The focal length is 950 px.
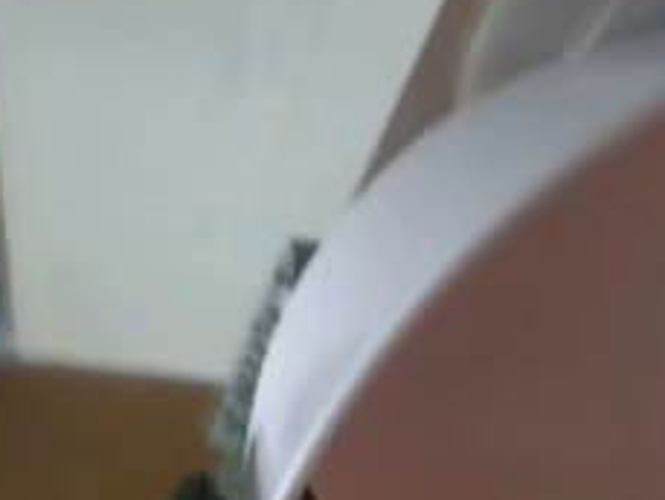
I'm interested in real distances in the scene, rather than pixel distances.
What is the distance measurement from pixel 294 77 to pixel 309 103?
0.117 feet

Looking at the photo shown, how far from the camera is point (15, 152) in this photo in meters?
0.886

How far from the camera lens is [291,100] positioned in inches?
31.68

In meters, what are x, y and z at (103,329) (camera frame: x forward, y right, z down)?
(1.198, -0.298, 0.103)

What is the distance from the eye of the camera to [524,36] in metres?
0.298

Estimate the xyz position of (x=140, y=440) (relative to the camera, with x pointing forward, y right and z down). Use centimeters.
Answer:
(125.7, -25.9, 25.4)

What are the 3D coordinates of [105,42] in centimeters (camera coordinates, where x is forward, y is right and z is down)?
(75.1, -18.7, -17.0)

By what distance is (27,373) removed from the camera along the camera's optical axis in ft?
4.139

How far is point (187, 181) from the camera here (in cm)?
91.2

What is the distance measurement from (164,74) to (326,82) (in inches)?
5.39

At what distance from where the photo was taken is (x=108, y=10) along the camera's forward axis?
718mm

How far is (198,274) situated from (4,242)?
22.3 centimetres

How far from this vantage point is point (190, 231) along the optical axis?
990 millimetres

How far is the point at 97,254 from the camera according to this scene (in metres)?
1.040

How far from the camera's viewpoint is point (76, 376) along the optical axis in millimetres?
1277
